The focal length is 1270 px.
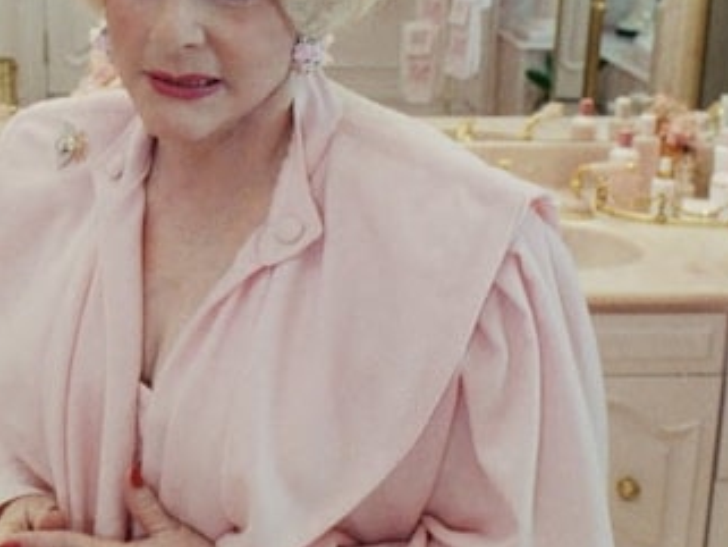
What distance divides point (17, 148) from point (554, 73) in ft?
5.82

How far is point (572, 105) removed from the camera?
9.34 feet

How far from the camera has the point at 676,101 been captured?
2895 millimetres

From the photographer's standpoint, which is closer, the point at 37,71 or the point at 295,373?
the point at 295,373

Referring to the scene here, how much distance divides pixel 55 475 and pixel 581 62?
6.36 feet

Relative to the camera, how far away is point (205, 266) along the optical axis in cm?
112

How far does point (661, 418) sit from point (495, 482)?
144 cm

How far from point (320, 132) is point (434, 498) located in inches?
12.5

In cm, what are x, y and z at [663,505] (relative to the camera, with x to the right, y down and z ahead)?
(53, 41, 246)

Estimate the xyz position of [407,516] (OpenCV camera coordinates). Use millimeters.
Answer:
(32, 199, 1099)

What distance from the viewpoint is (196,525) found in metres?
1.09

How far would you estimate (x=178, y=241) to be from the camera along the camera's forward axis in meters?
1.14

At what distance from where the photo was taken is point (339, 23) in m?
1.06

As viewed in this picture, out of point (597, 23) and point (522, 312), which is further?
point (597, 23)

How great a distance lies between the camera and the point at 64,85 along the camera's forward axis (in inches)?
101

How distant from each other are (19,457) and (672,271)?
1505mm

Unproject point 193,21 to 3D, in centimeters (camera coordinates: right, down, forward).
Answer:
(-13, -20, 100)

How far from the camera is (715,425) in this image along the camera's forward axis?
7.94 ft

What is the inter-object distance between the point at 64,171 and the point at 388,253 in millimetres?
346

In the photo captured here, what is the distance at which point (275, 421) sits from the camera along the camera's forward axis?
1033mm

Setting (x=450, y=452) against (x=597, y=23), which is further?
(x=597, y=23)
